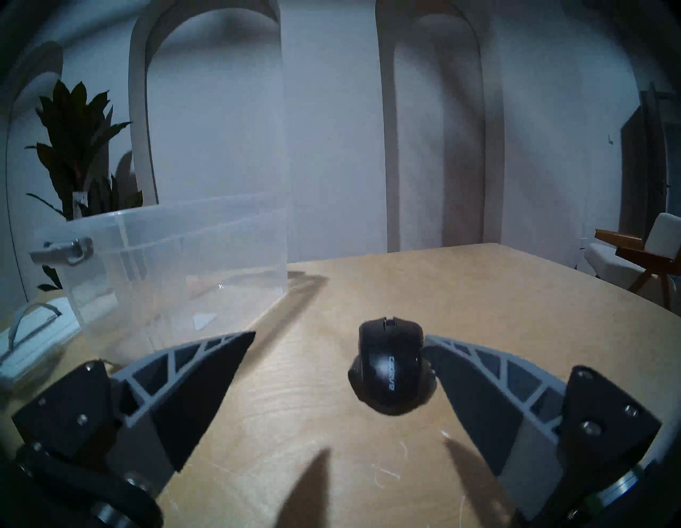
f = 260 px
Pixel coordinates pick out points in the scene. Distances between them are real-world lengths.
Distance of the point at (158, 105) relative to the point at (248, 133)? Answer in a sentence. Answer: Measured point to point, the point at (248, 133) and the point at (158, 105) are 1.8 feet apart.
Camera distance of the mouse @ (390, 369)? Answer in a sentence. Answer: Relative to the camera, the mouse @ (390, 369) sits at a depth of 0.6 feet.
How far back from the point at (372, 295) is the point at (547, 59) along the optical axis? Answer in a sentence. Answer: With the point at (372, 295) set to zero depth, the point at (547, 59) sits at 3.3 feet.
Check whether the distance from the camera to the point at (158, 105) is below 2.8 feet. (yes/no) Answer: No.
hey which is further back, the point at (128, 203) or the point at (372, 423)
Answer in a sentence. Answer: Seen from the camera, of the point at (128, 203) and the point at (372, 423) the further one is the point at (128, 203).
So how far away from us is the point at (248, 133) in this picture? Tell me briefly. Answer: The scene depth at the point at (248, 133) is 4.6 feet.
